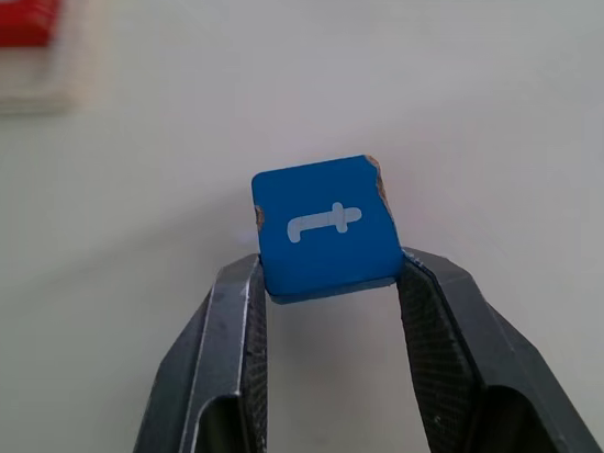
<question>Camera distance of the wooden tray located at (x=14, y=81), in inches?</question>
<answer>5.6 inches</answer>
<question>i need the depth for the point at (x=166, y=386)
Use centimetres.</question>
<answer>6.1 centimetres</answer>
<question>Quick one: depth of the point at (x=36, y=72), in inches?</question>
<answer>5.6 inches</answer>
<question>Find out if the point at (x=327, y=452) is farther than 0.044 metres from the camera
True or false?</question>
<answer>true</answer>
